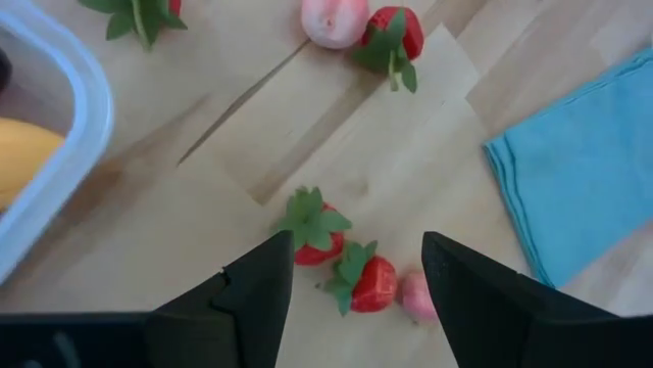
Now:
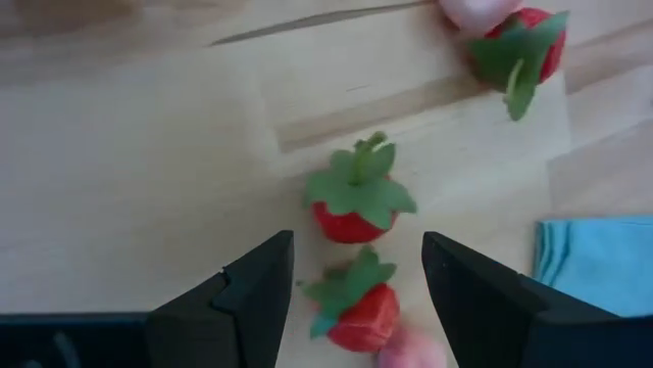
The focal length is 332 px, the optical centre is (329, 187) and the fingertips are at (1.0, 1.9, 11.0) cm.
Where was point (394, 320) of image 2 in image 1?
[392, 278]
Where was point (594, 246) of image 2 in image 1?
[534, 142]
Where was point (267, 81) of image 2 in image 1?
[229, 163]
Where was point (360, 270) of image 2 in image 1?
[349, 258]
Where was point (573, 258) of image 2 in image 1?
[521, 159]
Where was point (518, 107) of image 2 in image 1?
[411, 82]
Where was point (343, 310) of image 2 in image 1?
[352, 289]
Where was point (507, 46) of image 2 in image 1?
[377, 47]
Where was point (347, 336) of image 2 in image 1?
[363, 305]
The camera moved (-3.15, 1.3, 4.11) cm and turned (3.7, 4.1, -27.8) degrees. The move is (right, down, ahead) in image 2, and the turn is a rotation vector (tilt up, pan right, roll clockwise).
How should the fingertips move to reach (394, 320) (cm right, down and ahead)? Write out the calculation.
Match in image 1: (392, 278)
Lens distortion: small
Without the rotation = (392, 278) rotated by (-3.7, -4.1, 27.8) degrees = (314, 314)
Disparity in x = 314 - 394 = -80 px
Pixels from centre = 314 - 329 = -15 px
Depth = (focal length * move right - pixels from centre * move ahead) / disparity = (332 * (-3.15) - (-15) * 4.11) / (-80) = (-1045.8 - (-61.65)) / (-80) = -984.15 / (-80) = 12.3 cm
Right of the camera = (x - centre x) * depth / focal length = (394 - 329) * 12.3 / 332 = 2.4 cm
Down from the camera = (y - centre y) * depth / focal length = (320 - 187) * 12.3 / 332 = 4.9 cm
Offset = (right, down, depth) - fingertips = (2.4, 4.9, 12.3) - (1.0, 1.9, 11.0) = (1.4, 3.0, 1.3) cm
Between the fingers? no
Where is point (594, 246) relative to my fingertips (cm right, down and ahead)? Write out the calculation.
Match in image 1: (534, 142)
Lens distortion: small
Without the rotation = (534, 142) rotated by (-3.7, -4.1, 27.8) degrees = (496, 255)
Disparity in x = 496 - 594 = -98 px
Pixels from centre = 496 - 329 = 167 px
Depth = (focal length * move right - pixels from centre * move ahead) / disparity = (332 * (-3.15) - 167 * 4.11) / (-98) = (-1045.8 - 686.37) / (-98) = -1732.17 / (-98) = 17.7 cm
Right of the camera ~ 14.3 cm
Down from the camera ~ 3.2 cm
Offset = (right, down, depth) - fingertips = (14.3, 3.2, 17.7) - (1.0, 1.9, 11.0) = (13.3, 1.3, 6.7) cm
Between the fingers? no
